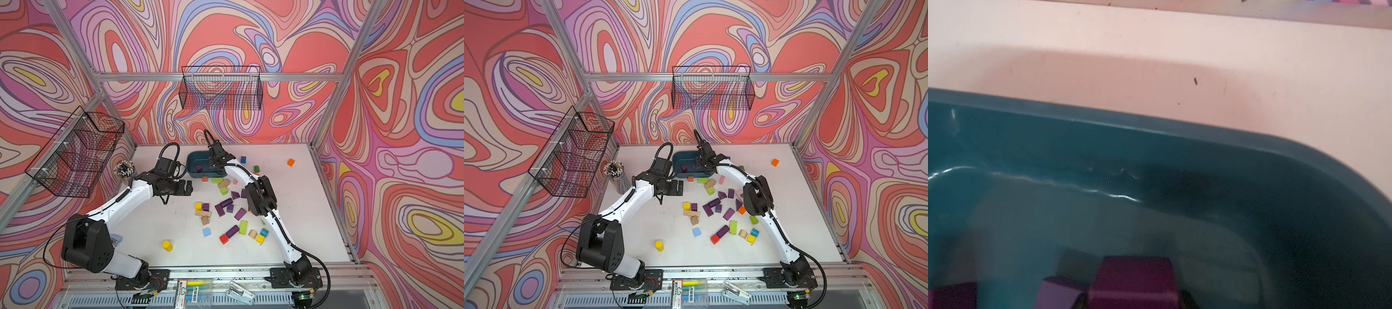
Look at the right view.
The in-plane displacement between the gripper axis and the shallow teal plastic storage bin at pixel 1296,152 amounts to 5 cm to the right and 5 cm up.
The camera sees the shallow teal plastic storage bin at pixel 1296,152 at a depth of 8 cm.
